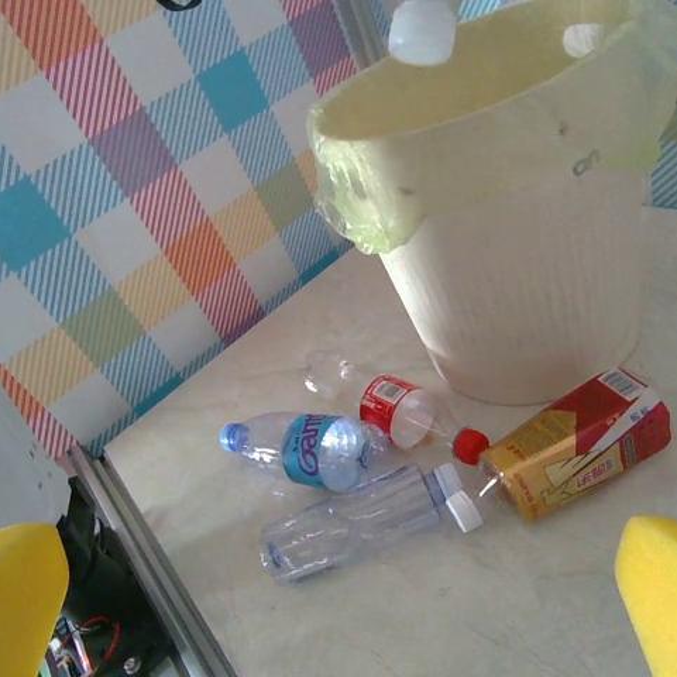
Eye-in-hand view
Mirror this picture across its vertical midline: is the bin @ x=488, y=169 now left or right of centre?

left

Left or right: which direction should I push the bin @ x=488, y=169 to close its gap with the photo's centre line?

left

